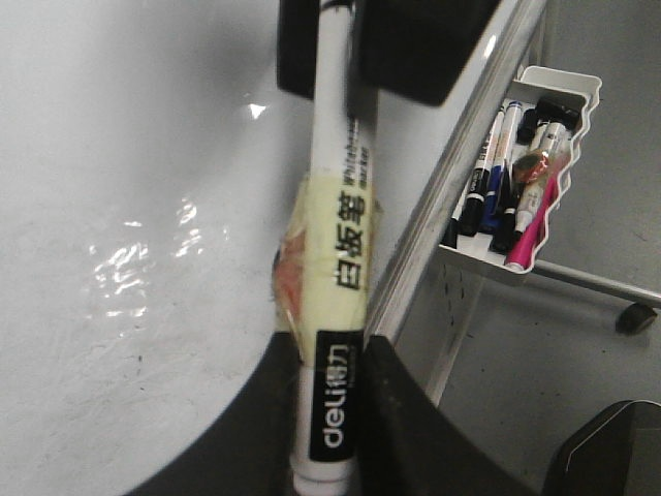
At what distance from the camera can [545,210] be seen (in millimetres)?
405

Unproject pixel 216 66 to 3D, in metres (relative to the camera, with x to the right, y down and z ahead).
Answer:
(-0.045, -0.063, 0.201)

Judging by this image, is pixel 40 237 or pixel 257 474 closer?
pixel 257 474

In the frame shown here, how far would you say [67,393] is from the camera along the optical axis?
16.1 centimetres

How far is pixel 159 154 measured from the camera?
185mm

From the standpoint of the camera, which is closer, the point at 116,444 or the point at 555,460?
the point at 116,444

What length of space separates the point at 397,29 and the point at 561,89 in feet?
1.498

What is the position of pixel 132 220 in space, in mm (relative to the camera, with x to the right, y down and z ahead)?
(-69, -2, 178)

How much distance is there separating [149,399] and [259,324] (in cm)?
4.6

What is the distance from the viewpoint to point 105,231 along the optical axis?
0.567 feet

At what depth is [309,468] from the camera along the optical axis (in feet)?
0.314

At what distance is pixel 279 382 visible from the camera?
0.089 metres

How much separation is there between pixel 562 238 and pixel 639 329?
22.8 centimetres

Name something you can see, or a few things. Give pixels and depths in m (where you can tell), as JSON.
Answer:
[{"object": "caster wheel", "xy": [634, 318], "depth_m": 0.998}, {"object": "white tray", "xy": [562, 88]}]

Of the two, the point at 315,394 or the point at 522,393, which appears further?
the point at 522,393

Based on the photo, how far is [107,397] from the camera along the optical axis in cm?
16.7

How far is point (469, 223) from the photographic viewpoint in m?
0.423

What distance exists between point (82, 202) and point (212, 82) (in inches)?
2.63
